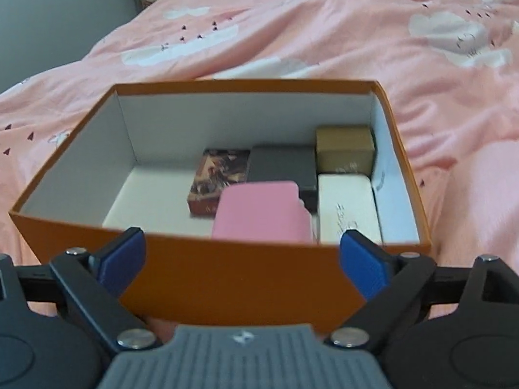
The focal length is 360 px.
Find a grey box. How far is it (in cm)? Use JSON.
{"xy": [281, 162], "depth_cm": 38.2}
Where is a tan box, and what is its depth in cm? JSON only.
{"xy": [344, 143], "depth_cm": 35.5}
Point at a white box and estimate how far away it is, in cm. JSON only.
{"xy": [346, 209], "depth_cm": 32.5}
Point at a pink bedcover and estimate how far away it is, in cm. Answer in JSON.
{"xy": [420, 53], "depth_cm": 48.0}
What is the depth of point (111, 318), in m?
0.063
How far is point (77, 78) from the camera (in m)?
0.578
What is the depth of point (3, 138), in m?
0.471
